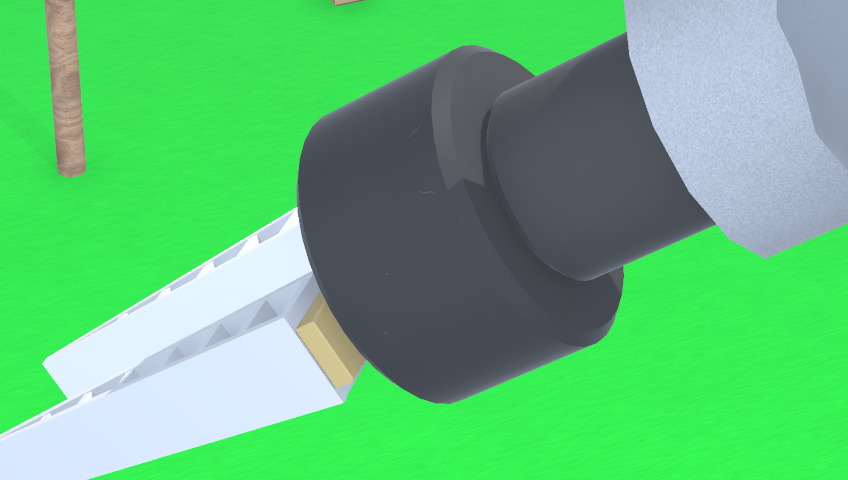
**The spot at (766, 235) is how far from the camera?**
I'd estimate 0.570 meters.

**I'm trying to figure out if the spot at (284, 331) or the spot at (6, 171) is closer to the camera. Which?**
The spot at (284, 331) is closer.

**Which is farther from the spot the photo was taken from, the spot at (547, 34) or the spot at (149, 381)?**
The spot at (547, 34) lies farther out.

**How far does the spot at (547, 34) sit from the spot at (284, 331)?**
It comes to 2.067 meters.

**What is the depth value of the spot at (316, 385)?**
Close to 0.607 meters.

**Camera-to-spot at (275, 416) range?**
Approximately 0.619 meters.

